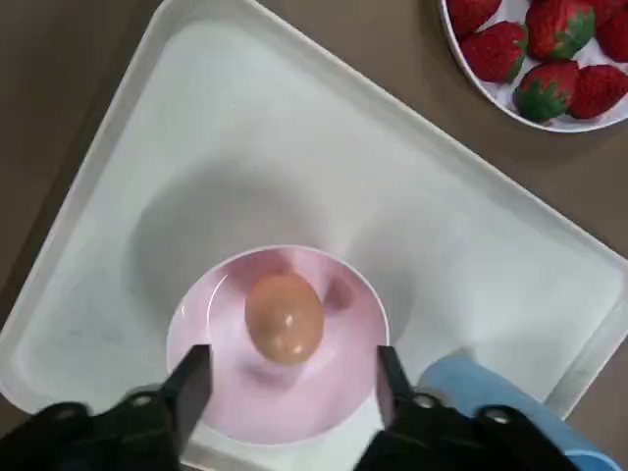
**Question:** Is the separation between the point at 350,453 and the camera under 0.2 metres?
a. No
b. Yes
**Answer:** a. No

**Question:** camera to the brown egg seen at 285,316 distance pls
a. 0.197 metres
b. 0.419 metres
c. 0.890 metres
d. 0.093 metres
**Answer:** a. 0.197 metres

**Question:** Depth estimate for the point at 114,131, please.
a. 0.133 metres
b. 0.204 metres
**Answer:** b. 0.204 metres

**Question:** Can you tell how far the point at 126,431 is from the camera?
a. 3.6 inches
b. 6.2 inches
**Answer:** a. 3.6 inches

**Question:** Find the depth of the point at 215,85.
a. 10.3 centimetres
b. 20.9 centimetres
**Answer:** b. 20.9 centimetres

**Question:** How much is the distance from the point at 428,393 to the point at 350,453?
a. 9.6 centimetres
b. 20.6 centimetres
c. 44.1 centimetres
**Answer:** b. 20.6 centimetres

